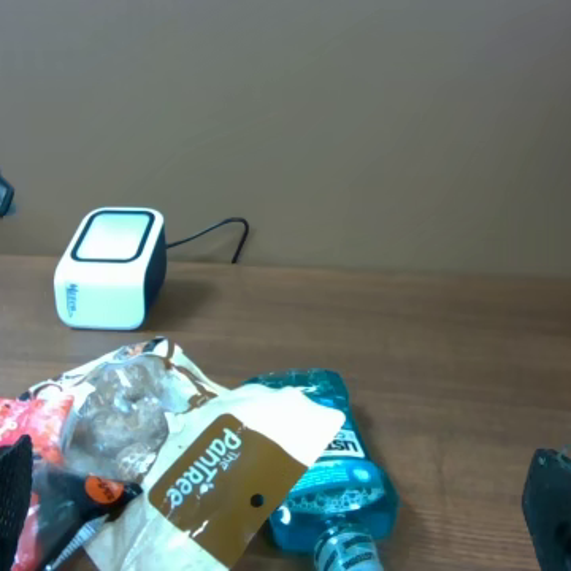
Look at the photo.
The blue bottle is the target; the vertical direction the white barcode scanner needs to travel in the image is down.
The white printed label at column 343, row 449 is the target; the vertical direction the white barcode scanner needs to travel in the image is down.
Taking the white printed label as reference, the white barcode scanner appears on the left side in the photo.
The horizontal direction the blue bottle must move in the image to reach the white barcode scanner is left.
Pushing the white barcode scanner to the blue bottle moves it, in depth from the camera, closer
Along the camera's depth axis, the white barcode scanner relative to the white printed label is farther.
